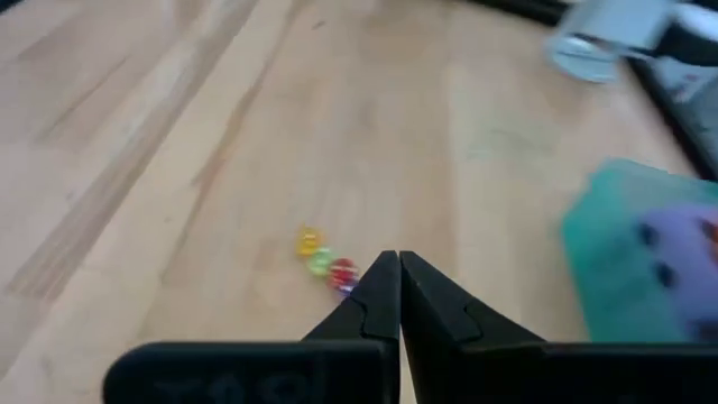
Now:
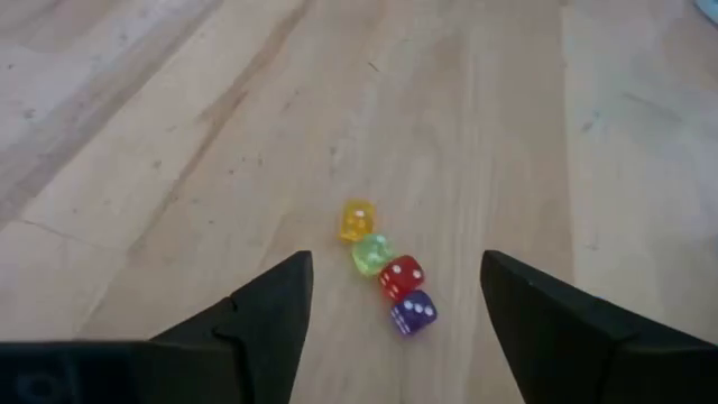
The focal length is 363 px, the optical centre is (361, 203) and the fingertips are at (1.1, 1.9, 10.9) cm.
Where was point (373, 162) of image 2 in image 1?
[317, 200]
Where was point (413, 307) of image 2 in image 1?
[350, 290]
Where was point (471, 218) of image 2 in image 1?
[386, 229]
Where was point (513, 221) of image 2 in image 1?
[415, 228]
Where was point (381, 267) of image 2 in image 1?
[327, 268]
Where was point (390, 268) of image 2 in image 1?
[332, 268]
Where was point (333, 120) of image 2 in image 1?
[287, 173]
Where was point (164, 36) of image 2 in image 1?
[155, 126]
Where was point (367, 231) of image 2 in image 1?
[317, 247]
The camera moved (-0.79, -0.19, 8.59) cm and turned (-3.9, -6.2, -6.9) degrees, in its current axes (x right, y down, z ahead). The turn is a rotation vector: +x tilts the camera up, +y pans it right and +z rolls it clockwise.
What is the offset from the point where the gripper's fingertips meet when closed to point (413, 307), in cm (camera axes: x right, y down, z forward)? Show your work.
Same point in image 1: (350, 290)
Lens distortion: small
Corrected for the turn = (350, 290) rotated by (3.9, 6.2, 6.9) degrees = (380, 265)
Shift in y = 265 − 307 = -42 px
Pixels from centre = 265 − 203 = 62 px
Depth = (focal length × move down − pixels from centre × move ahead) ÷ shift = (363 × (-0.19) − 62 × 8.59) ÷ (-42) = (-68.97 − 532.58) ÷ (-42) = -601.55 ÷ (-42) = 14.3 cm
Right of the camera = (x − centre x) × depth ÷ focal length = (413 − 361) × 14.3 ÷ 363 = 2.0 cm
Down from the camera = (y − centre y) × depth ÷ focal length = (307 − 203) × 14.3 ÷ 363 = 4.1 cm
From the fingertips = (right, down, depth) − fingertips = (2.0, 4.1, 14.3) − (1.1, 1.9, 10.9) = (0.9, 2.2, 3.4) cm
Between the fingers? no
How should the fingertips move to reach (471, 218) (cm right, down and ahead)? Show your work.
Same point in image 1: (386, 229)
Lens distortion: small
Corrected for the turn = (386, 229) rotated by (3.9, 6.2, 6.9) degrees = (424, 210)
Shift in x = 424 − 471 = -47 px
Pixels from centre = 424 − 361 = 63 px
Depth = (focal length × move right − pixels from centre × move ahead) ÷ shift = (363 × (-0.79) − 63 × 8.59) ÷ (-47) = (-286.77 − 541.17) ÷ (-47) = -827.94 ÷ (-47) = 17.6 cm
Right of the camera = (x − centre x) × depth ÷ focal length = (471 − 361) × 17.6 ÷ 363 = 5.3 cm
Down from the camera = (y − centre y) × depth ÷ focal length = (218 − 203) × 17.6 ÷ 363 = 0.7 cm
From the fingertips = (right, down, depth) − fingertips = (5.3, 0.7, 17.6) − (1.1, 1.9, 10.9) = (4.2, -1.2, 6.7) cm
Between the fingers? no
